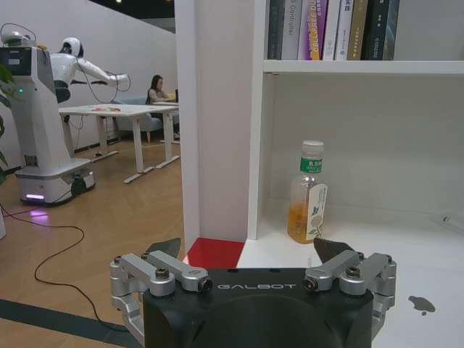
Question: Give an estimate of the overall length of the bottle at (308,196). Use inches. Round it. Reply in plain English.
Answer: Looks like 8 in.

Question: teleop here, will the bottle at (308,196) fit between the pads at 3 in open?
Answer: Yes.

